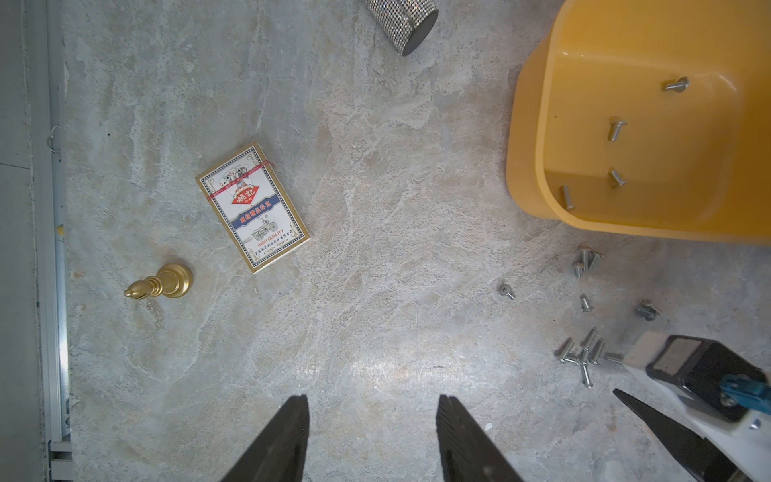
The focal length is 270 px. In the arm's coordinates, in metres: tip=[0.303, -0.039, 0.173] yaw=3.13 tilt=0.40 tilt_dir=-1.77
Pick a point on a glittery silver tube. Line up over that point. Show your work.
Glittery silver tube: pixel (405, 19)
Where the gripper would land: (364, 293)
Gap right in the image: about 0.032 m
Gap up in the image: about 0.202 m
Image right, in the arm's axes = (cos(yaw), sin(yaw)) = (cos(3.13), sin(3.13)) = (-1.000, 0.012)
Image up, in the arm's axes = (-sin(yaw), cos(yaw)) = (-0.012, -1.000)
Move = gap right * image right + gap up * image up = 0.032 * (-1.000, 0.012) + 0.202 * (-0.012, -1.000) = (-0.034, -0.202) m
Goal = tip + move = (0.303, -0.039) + (-0.034, -0.202) = (0.269, -0.241) m
Distance to move = sqrt((-0.034)^2 + (-0.202)^2) = 0.205 m
Lined up already (within 0.02 m)? 0.205 >= 0.02, so no
